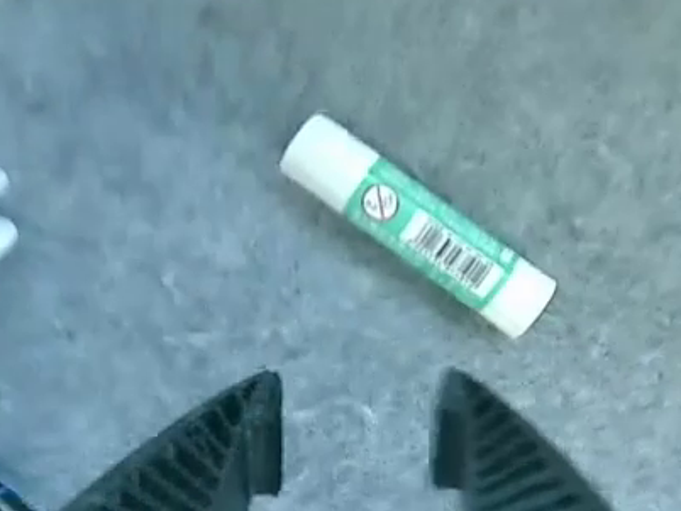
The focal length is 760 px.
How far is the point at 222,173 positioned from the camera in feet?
0.74

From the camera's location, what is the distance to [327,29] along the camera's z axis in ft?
0.76

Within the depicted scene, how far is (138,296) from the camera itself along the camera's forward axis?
0.721ft

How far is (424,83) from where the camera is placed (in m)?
0.23

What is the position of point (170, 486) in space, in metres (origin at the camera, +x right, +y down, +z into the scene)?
(-0.022, 0.031, 0.101)

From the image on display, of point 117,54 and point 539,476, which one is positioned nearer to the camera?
point 539,476

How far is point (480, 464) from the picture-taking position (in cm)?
10.6

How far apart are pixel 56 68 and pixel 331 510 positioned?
0.500 ft

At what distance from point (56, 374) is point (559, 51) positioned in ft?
0.58

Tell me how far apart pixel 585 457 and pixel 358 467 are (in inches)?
2.52

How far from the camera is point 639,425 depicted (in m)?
0.22

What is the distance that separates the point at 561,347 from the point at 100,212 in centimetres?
13.9

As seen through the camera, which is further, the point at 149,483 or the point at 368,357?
the point at 368,357

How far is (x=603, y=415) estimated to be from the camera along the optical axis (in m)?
0.22

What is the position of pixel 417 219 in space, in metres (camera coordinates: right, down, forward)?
(0.021, -0.010, 0.204)

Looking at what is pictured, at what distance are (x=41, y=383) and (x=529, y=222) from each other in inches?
5.80

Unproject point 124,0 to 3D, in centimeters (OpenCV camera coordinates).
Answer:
(-6.6, -7.8, 23.3)

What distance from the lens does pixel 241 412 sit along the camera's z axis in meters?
0.12

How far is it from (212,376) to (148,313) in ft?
0.09

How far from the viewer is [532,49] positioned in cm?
23.2

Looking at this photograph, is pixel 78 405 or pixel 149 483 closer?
pixel 149 483
